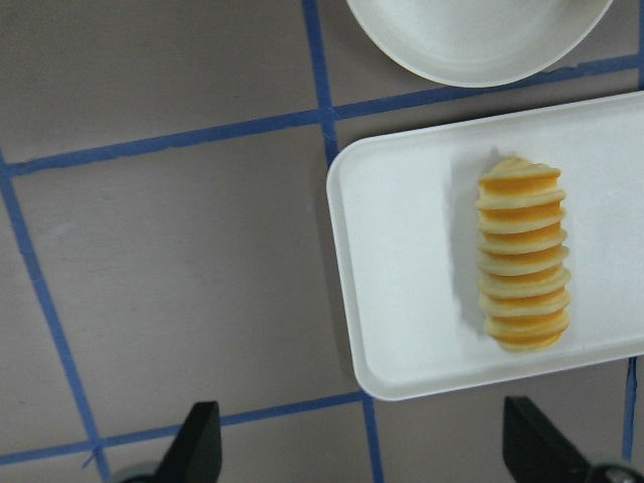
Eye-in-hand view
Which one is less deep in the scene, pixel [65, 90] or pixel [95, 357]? Pixel [65, 90].
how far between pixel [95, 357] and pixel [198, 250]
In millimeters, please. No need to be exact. ~128 millimeters.
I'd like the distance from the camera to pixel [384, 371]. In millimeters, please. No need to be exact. ~403 millimeters.
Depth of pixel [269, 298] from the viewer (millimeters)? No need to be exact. ~378 millimeters.
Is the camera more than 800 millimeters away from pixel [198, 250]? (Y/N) N.
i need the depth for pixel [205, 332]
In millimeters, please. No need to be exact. ~383 millimeters.
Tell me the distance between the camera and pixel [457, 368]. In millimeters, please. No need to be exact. ~408 millimeters.
